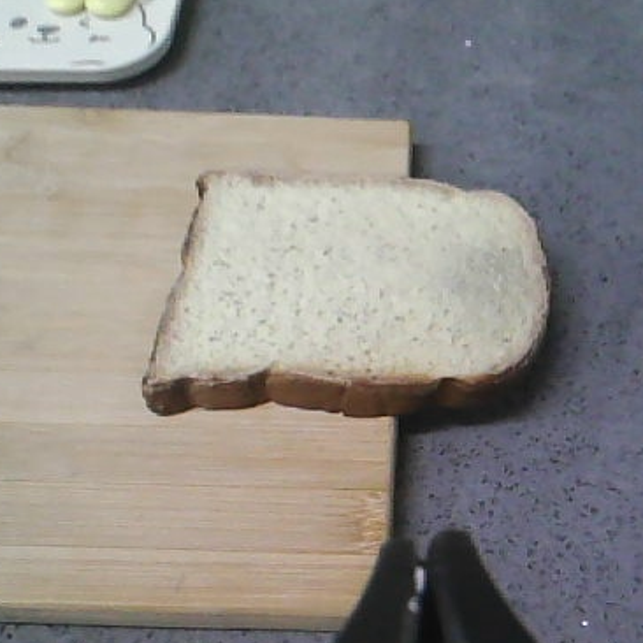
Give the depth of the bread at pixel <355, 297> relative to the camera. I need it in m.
About 0.313 meters from the camera.
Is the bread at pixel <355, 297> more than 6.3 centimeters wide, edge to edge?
yes
